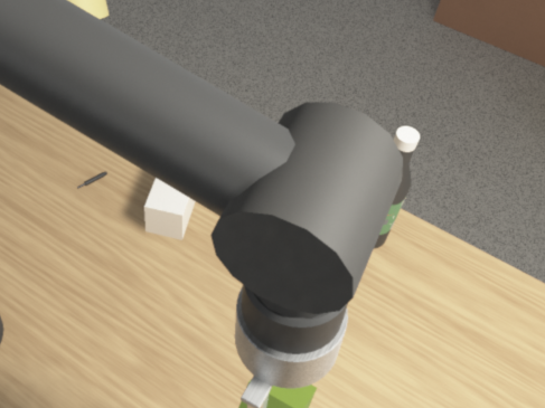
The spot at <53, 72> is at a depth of 0.325 m.
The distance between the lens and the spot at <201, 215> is 1.041 m.
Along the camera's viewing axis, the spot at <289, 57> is 2.246 m out.
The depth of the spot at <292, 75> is 2.194 m.
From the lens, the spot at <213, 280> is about 0.975 m away.
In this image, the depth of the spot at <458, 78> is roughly 2.275 m.
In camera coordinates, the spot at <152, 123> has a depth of 0.327 m.
